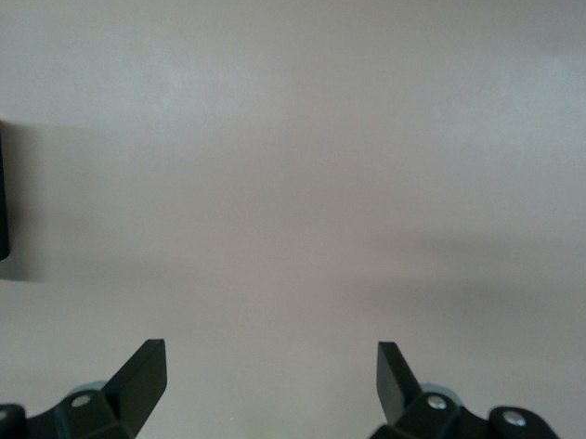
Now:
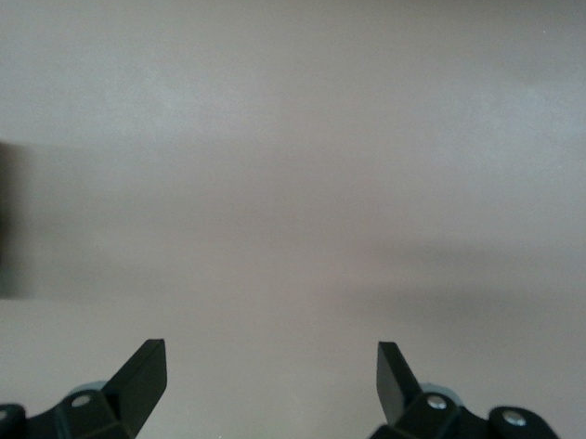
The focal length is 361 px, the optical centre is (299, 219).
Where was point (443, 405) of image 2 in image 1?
on the gripper
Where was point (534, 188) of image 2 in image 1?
[556, 166]
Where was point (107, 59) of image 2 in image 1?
[111, 36]
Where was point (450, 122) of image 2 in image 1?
[468, 97]
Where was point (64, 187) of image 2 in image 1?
[71, 168]
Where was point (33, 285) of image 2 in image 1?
[43, 268]
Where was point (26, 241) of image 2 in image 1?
[34, 224]
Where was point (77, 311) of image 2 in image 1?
[86, 294]
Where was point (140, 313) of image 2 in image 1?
[149, 296]
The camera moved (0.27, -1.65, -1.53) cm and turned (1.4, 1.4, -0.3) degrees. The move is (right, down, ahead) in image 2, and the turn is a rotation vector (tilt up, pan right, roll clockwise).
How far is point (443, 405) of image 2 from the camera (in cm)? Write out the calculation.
In image 1: it moves with the camera, so can't triangulate
Depth ≈ 10.2 cm
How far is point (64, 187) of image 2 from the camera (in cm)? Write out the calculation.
In image 1: (71, 168)
Lens distortion: small
Without the rotation = (71, 168) rotated by (-1.4, -1.4, 0.3) degrees = (59, 175)
Parallax in y = 175 − 187 = -12 px
Pixels from centre = 175 − 219 = -44 px
Depth = (focal length × move down − pixels from centre × move ahead) ÷ parallax = (361 × (-1.65) − (-44) × (-1.53)) ÷ (-12) = (-595.65 − 67.32) ÷ (-12) = -662.97 ÷ (-12) = 55.2 cm
